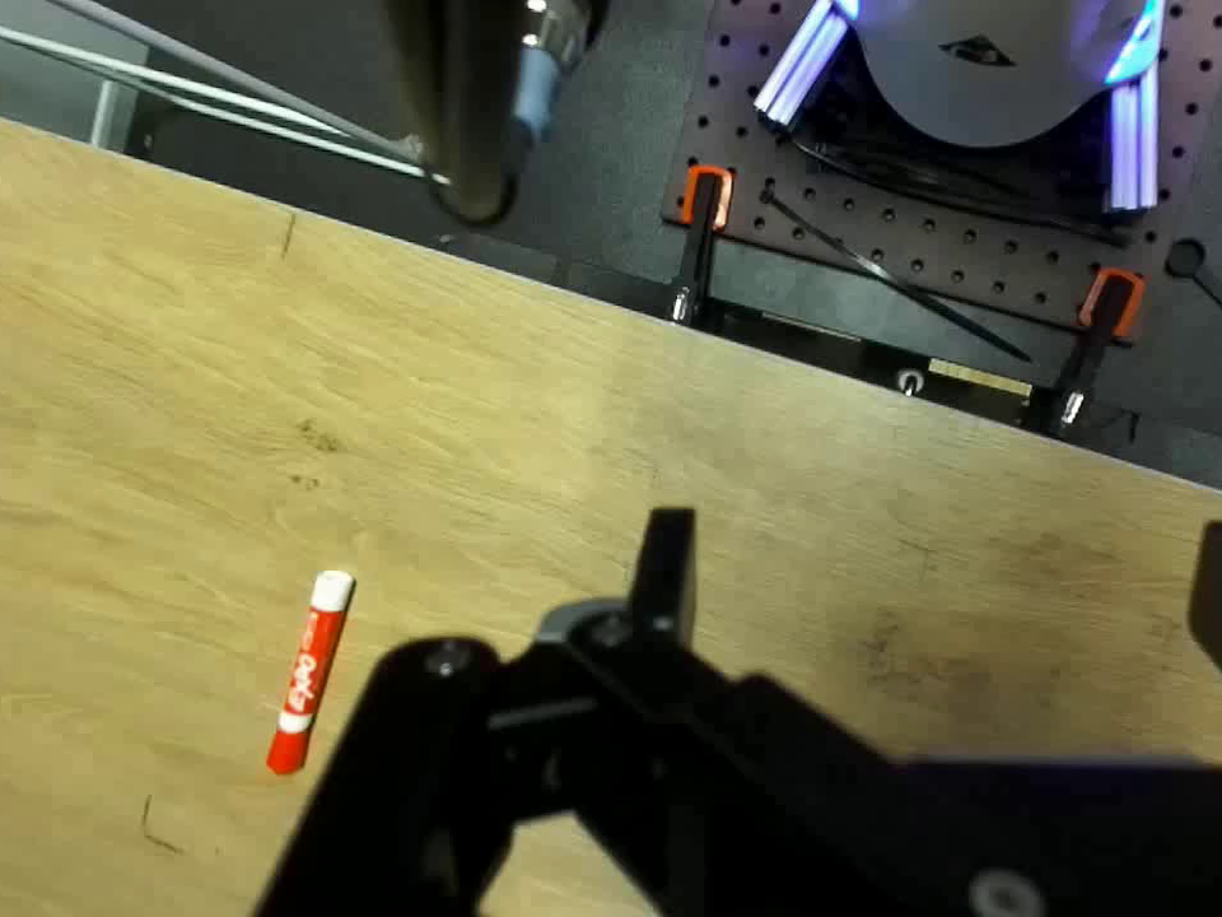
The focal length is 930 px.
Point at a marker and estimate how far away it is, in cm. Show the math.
Pixel: (334, 583)
Edge pixels: (282, 773), (337, 570)
Apparent span = sqrt((337 - 282)**2 + (773 - 570)**2) = 210 px
Physical span ~ 12.5 cm
Depth = focal length * physical span / apparent span = 930 * 12.5 / 210 = 55.4 cm
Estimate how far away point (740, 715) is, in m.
0.096
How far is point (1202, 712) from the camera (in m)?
0.481
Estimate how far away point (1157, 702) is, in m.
0.483
